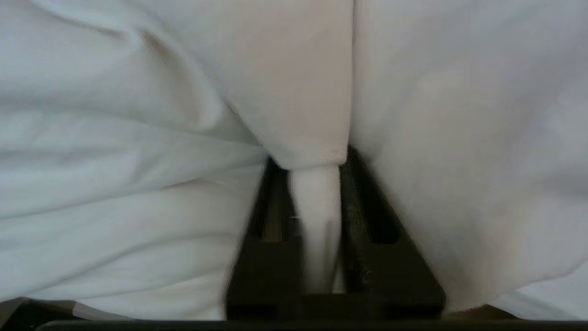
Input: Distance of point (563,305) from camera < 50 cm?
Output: yes
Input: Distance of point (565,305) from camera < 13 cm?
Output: no
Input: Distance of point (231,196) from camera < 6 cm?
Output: no
